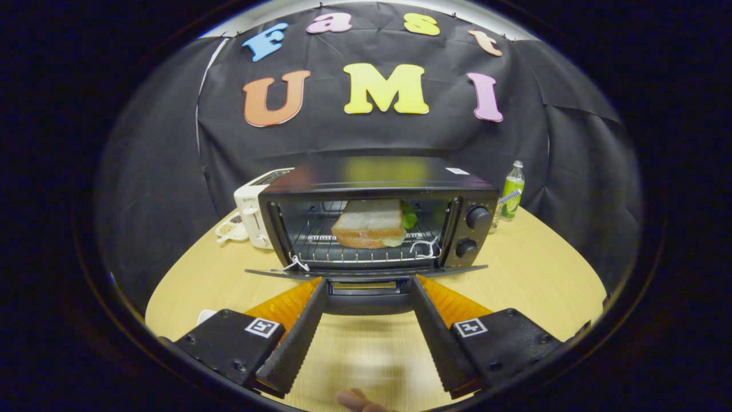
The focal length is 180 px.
what is distance between the point at (230, 230) and the toaster oven at (377, 189)
(in centimetres)

42

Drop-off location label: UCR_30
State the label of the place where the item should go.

The item should go to UCR_30.

is the toaster oven at (377, 189) behind the white pop-up toaster at (253, 212) depth-wise
True or false?

False.

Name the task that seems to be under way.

Heating a sandwich in a toaster oven

I want to know how far the spot at pixel (435, 237) is from the camera. (in centimetres)

27

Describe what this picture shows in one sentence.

A two-jawed gripper faces an open black toaster oven with a sandwich inside, on a pale wooden table in front of a black curtain with colourful letters reading "Fast UMI".

